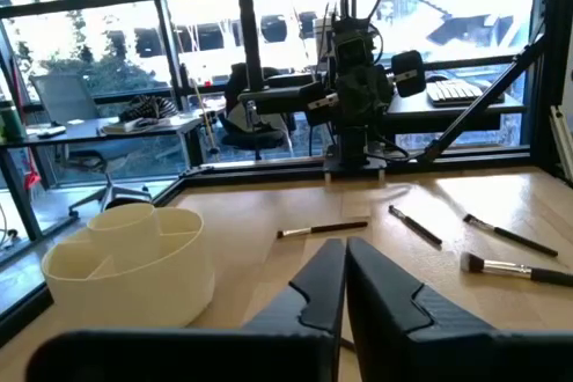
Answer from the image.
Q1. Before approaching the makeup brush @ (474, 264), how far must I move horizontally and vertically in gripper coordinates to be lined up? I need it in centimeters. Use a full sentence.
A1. Aligning the claw with the makeup brush @ (474, 264) in the tool frame takes 16.9 centimeters right and 16.5 centimeters down.

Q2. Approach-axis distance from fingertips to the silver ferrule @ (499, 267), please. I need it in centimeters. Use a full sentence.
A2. Looking down the gripper's axis, the fingertips are behind the silver ferrule @ (499, 267) by 25.5 centimeters.

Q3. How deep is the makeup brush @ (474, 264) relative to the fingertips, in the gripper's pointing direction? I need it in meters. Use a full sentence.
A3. Depth-wise, along the approach, the makeup brush @ (474, 264) lies in front of the fingers by 0.265 meters.

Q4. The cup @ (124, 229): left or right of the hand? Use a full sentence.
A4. For alignment with the cup @ (124, 229), the direction of travel is left.

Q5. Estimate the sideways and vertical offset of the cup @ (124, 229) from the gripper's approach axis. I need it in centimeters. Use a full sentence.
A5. To center the cup @ (124, 229) on the tool axis, the gripper moves 18.5 centimeters left and 9.9 centimeters down.

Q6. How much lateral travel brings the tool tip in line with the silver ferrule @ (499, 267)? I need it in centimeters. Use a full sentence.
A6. For the fingers to line up with the silver ferrule @ (499, 267), the hand should shift 19.3 centimeters right.

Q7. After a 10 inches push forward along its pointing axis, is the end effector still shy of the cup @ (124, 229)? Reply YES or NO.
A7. NO.

